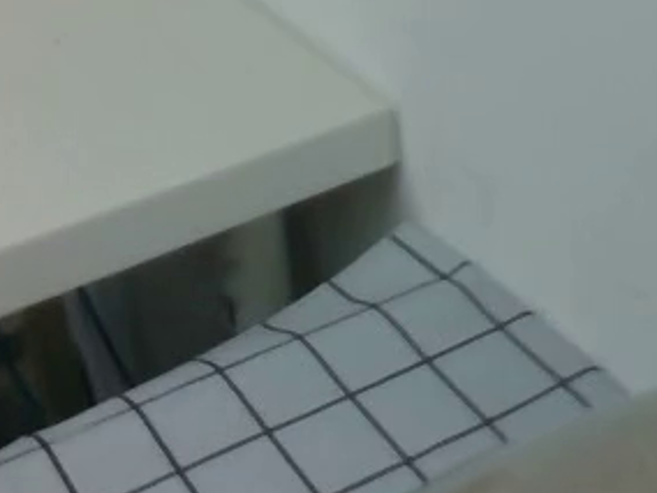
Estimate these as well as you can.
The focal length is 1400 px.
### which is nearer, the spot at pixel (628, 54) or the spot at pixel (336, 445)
the spot at pixel (628, 54)

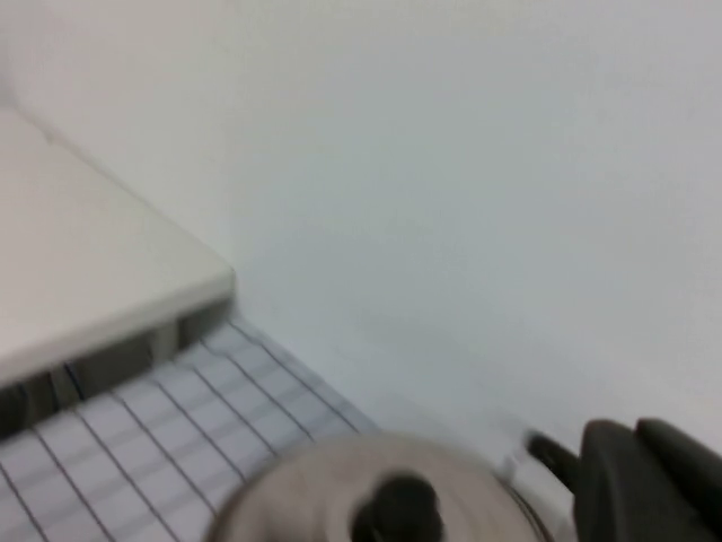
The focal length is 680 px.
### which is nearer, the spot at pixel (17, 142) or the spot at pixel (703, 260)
the spot at pixel (703, 260)

